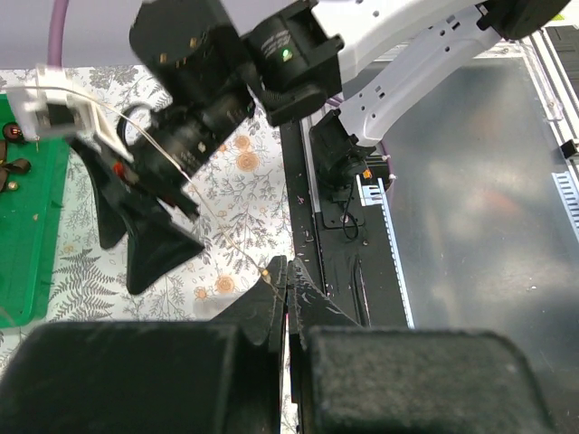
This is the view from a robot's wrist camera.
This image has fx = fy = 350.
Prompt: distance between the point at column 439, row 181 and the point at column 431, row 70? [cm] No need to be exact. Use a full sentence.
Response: The straight-line distance between the point at column 439, row 181 and the point at column 431, row 70 is 28 centimeters.

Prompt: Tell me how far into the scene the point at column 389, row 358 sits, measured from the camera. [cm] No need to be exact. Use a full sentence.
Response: In camera coordinates, the point at column 389, row 358 has a depth of 4 centimeters.

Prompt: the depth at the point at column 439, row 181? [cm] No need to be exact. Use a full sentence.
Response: Seen from the camera, the point at column 439, row 181 lies at a depth of 64 centimeters.

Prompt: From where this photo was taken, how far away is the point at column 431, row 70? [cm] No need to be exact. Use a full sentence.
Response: The z-distance from the camera to the point at column 431, row 70 is 40 centimeters.

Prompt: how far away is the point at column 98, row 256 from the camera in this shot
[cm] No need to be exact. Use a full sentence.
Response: The point at column 98, row 256 is at a depth of 55 centimeters.

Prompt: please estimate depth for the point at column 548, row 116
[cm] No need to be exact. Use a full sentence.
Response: Looking through the camera, the point at column 548, row 116 is about 72 centimeters away.

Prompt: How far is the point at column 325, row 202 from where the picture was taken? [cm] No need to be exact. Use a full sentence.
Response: The point at column 325, row 202 appears at a camera distance of 61 centimeters.

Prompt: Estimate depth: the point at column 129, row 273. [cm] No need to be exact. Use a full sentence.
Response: The picture puts the point at column 129, row 273 at a depth of 30 centimeters.

